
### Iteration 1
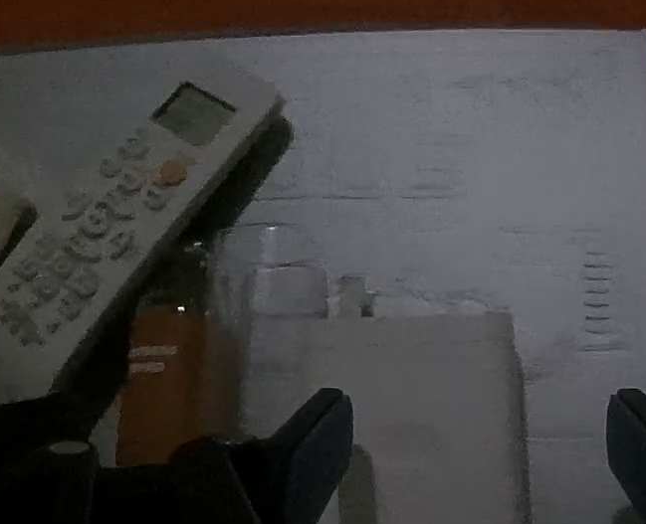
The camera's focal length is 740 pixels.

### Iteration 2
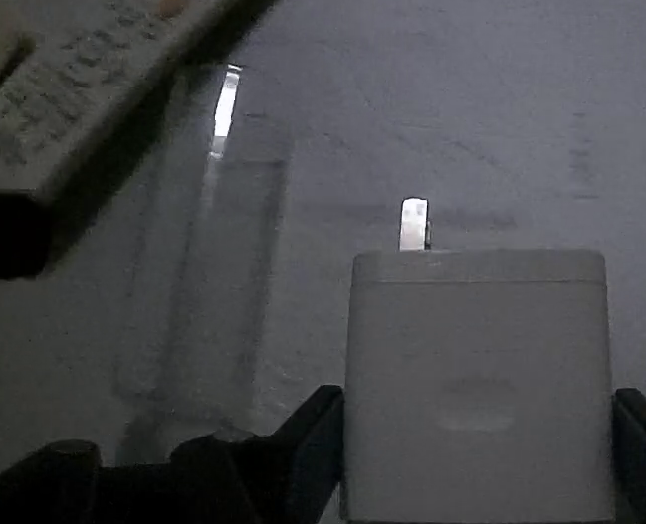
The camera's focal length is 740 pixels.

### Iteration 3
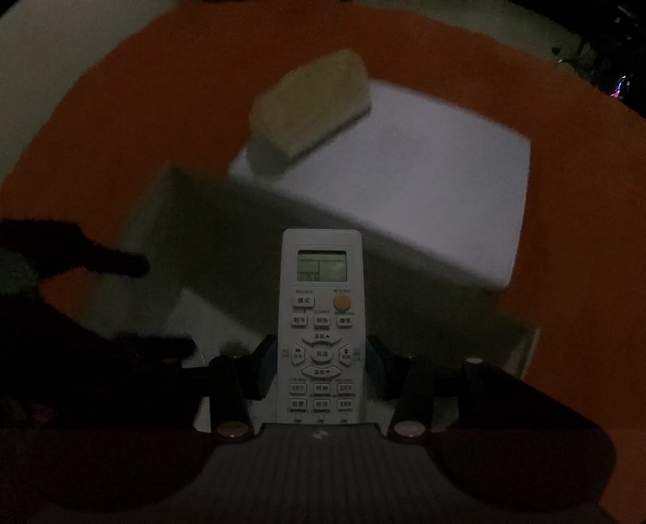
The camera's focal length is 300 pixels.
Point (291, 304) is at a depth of 132 mm.
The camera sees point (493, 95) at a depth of 380 mm.
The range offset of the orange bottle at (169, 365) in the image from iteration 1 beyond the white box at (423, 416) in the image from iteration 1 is 30 mm.
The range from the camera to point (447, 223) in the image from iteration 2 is 180 mm.
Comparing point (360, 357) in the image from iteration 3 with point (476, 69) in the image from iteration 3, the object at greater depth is point (476, 69) in the image from iteration 3.
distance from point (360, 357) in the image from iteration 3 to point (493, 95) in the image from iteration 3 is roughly 503 mm
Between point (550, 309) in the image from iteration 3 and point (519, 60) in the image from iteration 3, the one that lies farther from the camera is point (519, 60) in the image from iteration 3.
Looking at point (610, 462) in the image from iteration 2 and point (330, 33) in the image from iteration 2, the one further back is point (330, 33) in the image from iteration 2.
